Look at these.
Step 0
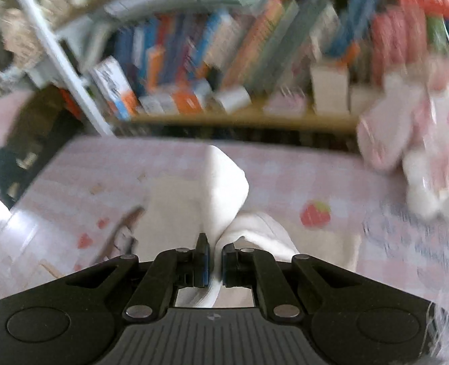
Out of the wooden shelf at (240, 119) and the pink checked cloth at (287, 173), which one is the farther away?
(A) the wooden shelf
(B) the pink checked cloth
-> A
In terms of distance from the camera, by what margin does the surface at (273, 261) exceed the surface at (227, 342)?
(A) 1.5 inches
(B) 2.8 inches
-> A
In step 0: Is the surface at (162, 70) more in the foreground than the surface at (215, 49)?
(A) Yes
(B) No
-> B
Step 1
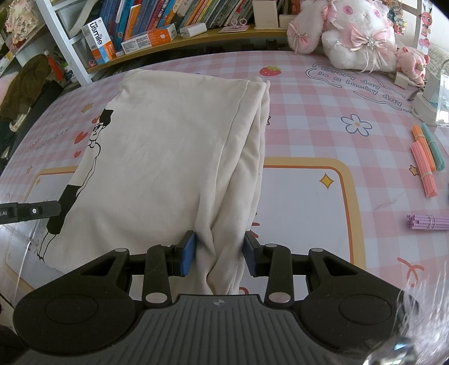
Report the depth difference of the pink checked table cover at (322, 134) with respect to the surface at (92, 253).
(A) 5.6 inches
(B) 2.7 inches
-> B
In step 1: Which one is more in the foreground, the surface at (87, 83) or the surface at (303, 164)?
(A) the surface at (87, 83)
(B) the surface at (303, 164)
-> B
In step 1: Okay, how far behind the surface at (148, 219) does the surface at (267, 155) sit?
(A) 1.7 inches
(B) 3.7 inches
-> A
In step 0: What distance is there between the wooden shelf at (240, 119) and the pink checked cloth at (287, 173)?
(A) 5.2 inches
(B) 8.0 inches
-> A
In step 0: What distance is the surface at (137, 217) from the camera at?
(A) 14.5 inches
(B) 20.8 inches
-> A
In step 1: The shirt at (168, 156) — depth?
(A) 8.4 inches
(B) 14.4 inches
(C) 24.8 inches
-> A
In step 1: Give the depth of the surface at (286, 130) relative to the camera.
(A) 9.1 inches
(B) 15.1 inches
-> A
